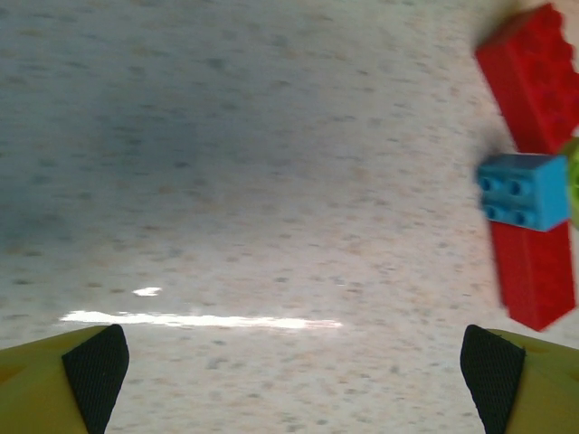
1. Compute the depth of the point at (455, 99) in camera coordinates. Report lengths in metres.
0.172 m
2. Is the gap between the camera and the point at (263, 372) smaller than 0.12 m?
No
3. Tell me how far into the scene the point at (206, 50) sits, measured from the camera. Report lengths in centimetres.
12.9 cm
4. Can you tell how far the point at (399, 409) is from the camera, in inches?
7.8 in
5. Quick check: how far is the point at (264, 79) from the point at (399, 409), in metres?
0.190 m
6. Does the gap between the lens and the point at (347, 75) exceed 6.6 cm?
Yes
